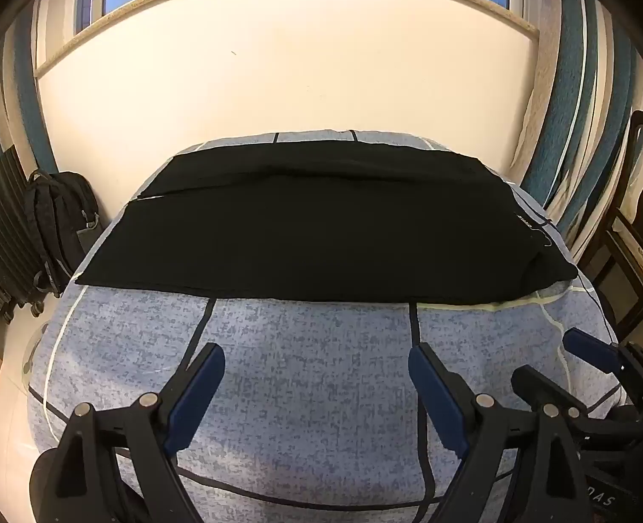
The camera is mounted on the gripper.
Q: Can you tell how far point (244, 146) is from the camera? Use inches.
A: 18.1 in
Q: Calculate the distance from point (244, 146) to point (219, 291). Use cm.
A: 34.9 cm
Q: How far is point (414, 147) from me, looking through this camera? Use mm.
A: 504 mm
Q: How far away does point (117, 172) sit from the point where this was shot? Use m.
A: 0.670 m
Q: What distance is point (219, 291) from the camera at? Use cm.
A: 22.4 cm
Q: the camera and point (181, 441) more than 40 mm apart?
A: yes
